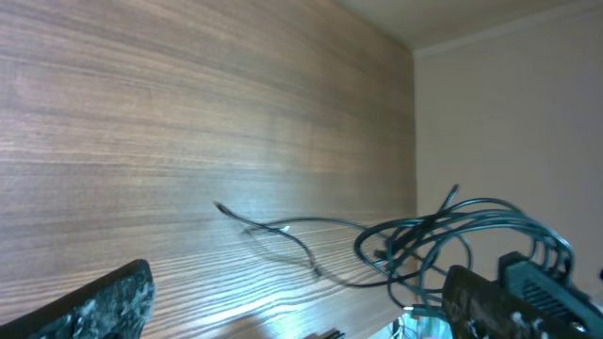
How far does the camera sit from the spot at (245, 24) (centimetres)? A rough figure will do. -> 51
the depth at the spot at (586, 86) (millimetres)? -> 683
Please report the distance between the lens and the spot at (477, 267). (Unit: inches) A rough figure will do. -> 32
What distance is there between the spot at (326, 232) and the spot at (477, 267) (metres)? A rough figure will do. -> 0.48
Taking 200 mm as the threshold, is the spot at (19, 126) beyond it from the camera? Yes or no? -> yes
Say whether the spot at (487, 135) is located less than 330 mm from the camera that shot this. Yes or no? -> no
